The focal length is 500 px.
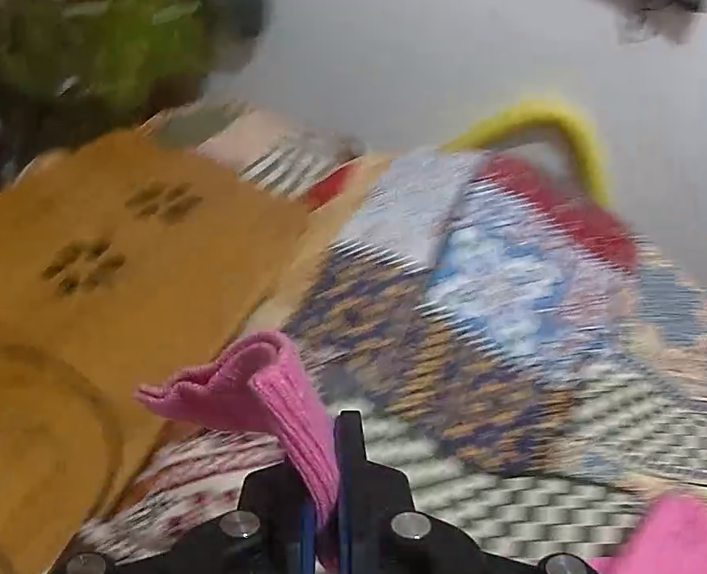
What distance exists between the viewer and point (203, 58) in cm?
131.4

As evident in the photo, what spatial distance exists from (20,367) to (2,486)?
0.331ft

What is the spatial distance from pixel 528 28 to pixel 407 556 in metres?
1.318

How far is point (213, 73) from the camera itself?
1.427 metres

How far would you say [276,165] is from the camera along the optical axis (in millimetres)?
697

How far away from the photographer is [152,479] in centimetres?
28.7

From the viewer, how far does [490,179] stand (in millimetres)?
559

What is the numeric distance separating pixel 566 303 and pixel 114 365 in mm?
424

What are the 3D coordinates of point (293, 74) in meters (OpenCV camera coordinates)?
(-0.170, -0.627, 1.363)

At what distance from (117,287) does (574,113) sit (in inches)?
47.34

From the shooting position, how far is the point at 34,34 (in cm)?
97.1

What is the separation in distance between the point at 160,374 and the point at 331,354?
13.4 cm

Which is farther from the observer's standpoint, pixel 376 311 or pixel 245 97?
pixel 245 97

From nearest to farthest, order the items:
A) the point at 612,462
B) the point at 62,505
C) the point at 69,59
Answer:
the point at 62,505
the point at 612,462
the point at 69,59

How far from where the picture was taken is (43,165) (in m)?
0.517

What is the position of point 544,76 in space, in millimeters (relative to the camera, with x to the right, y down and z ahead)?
(505, -552, 1150)

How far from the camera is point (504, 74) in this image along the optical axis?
3.886 feet

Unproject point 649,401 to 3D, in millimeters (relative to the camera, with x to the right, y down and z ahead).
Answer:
(290, 109, 414)

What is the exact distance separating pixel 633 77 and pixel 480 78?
421 millimetres

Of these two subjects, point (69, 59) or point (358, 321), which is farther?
point (69, 59)

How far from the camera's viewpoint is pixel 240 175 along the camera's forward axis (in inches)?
23.80

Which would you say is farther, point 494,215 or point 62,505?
point 494,215

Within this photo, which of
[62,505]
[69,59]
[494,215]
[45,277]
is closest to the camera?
[62,505]
